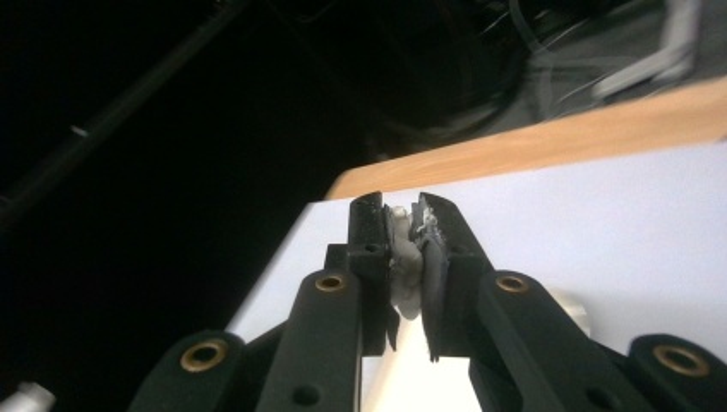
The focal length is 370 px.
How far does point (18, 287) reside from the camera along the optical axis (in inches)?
30.54

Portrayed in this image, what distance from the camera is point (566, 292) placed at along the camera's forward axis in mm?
262

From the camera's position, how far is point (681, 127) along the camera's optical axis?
305mm

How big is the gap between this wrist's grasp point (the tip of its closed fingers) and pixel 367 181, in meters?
0.500

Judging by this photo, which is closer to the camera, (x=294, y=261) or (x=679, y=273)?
(x=679, y=273)

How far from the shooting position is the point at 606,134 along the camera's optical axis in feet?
1.162

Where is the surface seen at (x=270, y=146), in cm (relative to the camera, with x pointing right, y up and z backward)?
(-29.7, 19.5, -120.1)

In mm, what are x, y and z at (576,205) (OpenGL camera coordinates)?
(176, 2, -303)

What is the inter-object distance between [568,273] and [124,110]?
1060 millimetres

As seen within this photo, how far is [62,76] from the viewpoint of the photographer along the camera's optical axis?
0.889 metres

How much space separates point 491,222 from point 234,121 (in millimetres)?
973

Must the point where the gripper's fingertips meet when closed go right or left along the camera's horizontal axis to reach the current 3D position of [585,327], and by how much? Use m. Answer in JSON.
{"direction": "right", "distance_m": 0.136}

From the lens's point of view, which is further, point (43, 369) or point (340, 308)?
point (43, 369)

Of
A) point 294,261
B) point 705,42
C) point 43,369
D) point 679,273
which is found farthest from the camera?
point 705,42

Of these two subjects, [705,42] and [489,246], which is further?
[705,42]

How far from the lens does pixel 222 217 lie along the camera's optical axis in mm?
1065

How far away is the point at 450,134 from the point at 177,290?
3.855 feet

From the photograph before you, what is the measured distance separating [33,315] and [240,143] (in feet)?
2.102

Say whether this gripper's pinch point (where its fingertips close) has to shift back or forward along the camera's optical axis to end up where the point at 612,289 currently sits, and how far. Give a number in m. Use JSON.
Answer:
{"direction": "forward", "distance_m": 0.131}

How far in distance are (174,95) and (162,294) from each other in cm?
54.2

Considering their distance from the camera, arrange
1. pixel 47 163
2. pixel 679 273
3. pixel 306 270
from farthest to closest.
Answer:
1. pixel 47 163
2. pixel 306 270
3. pixel 679 273

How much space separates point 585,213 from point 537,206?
4.2 cm

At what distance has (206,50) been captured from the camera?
3.646ft

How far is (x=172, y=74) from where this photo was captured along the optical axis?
3.404 feet

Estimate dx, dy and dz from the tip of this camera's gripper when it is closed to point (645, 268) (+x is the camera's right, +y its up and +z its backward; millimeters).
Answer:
(175, -32, -127)

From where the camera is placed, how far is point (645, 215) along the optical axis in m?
0.262

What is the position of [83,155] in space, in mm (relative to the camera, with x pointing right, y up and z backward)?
(-662, 123, -876)
